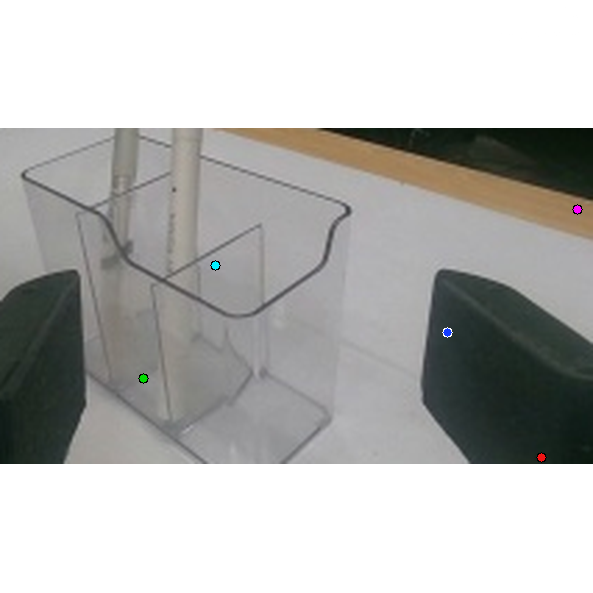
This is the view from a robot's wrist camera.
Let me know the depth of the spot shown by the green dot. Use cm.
24.6 cm
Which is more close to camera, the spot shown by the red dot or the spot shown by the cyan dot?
The spot shown by the red dot
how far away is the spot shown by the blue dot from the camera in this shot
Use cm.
9.8 cm
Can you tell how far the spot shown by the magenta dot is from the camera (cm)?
47.6 cm
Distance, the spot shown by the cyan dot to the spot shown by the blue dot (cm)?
14.6 cm
